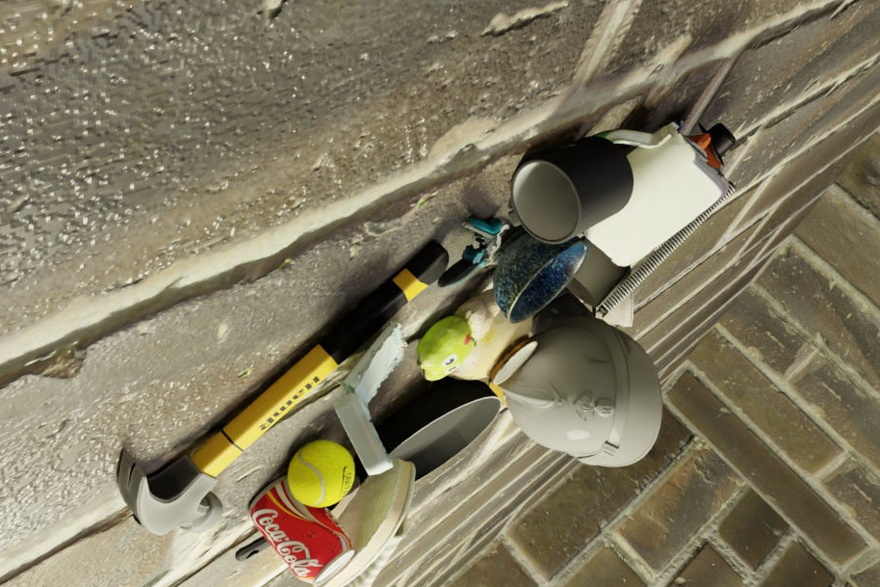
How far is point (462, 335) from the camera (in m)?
0.914
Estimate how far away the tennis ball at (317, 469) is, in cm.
88.8
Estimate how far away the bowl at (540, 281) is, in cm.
91.3
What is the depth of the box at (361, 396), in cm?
79.4
